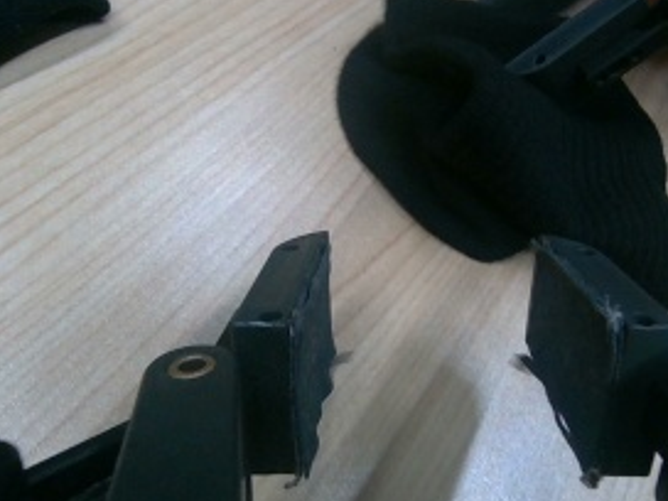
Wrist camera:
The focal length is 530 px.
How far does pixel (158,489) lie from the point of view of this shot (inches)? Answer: 2 in.
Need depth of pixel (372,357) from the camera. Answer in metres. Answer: 0.11 m.
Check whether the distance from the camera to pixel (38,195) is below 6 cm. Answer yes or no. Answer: No.
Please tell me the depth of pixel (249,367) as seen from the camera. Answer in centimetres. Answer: 7 cm.
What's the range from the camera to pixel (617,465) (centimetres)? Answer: 7 cm.
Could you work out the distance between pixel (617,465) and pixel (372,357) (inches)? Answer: 2 in.
